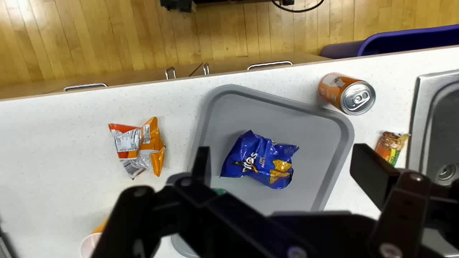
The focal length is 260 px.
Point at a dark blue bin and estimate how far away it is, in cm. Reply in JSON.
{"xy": [394, 41], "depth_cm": 99.7}
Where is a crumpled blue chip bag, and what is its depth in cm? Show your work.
Location: (258, 160)
Edge pixels: (229, 152), (292, 166)
Apparent size = √((292 - 229)² + (166 - 152)²) = 65 px
Physical size ≈ 11.9 cm
Distance = focal length × physical size / apparent size = 260 × 11.9 / 65 = 47.6 cm
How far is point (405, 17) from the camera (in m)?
1.364
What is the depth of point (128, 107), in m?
0.506
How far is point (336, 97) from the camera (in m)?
0.424
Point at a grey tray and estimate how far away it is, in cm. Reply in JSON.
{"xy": [229, 118], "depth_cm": 51.5}
